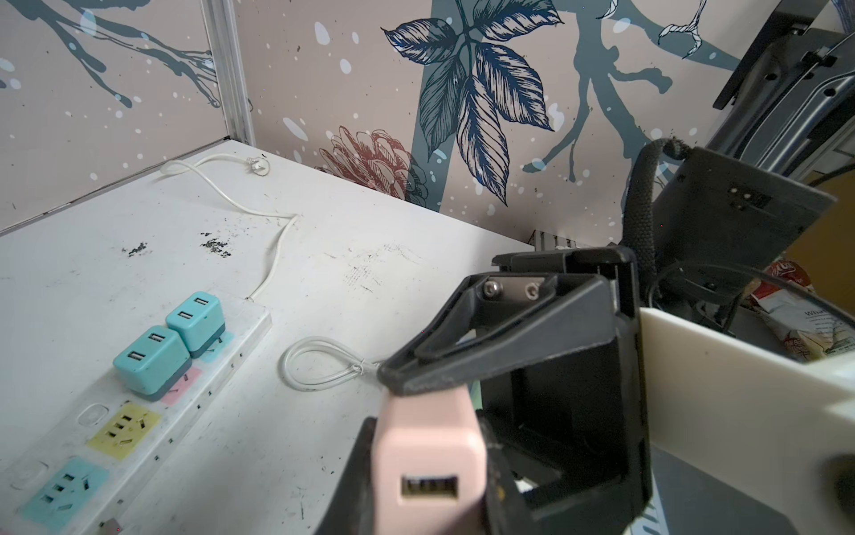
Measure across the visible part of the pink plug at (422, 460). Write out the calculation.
Physical size ≈ 2.5 cm
Endpoints: (370, 460), (486, 460)
Size in the image = 486 - 370 = 116 px
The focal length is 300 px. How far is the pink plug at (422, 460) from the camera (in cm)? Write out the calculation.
Distance = focal length * physical size / size in the image = 300 * 2.5 / 116 = 6.5 cm
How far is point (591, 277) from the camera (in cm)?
10.7
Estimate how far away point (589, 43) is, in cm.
45.0
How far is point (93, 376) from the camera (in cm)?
29.3
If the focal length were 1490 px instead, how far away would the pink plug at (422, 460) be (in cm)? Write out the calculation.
Distance = focal length * physical size / size in the image = 1490 * 2.5 / 116 = 32.1 cm
